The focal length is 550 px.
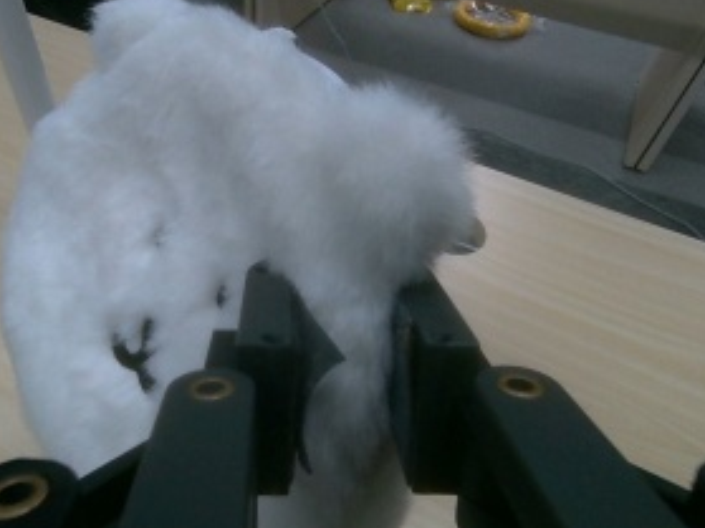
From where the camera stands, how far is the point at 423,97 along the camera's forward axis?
1708 mm

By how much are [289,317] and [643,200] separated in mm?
1595

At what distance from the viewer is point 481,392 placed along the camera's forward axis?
0.233ft

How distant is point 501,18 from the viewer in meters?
2.014

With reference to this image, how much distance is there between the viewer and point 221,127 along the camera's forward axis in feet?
0.371

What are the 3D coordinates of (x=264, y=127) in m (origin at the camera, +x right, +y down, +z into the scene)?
(-0.017, -0.026, 0.105)

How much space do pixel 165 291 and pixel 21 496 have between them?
6.6cm

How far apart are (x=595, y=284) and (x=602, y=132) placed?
1470 mm

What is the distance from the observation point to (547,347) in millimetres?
340

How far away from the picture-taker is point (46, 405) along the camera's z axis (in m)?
0.118

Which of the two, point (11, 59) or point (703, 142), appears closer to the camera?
point (11, 59)

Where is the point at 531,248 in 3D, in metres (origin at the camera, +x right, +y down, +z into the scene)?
(0.122, -0.010, 0.397)

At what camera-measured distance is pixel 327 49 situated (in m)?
1.843

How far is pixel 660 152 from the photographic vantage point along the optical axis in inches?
64.39

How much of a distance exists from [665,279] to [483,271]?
12.3 centimetres

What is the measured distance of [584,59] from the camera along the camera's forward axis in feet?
6.485

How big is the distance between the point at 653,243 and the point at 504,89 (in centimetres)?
149.4

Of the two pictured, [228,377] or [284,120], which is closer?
[228,377]

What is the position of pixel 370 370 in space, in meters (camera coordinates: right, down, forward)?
(0.003, 0.017, 0.089)

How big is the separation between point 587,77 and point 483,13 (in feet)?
1.421

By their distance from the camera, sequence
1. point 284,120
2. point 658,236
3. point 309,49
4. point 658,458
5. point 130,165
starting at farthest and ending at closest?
point 309,49 → point 658,236 → point 658,458 → point 130,165 → point 284,120

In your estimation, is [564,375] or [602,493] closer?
[602,493]

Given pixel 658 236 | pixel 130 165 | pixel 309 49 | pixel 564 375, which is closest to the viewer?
pixel 130 165
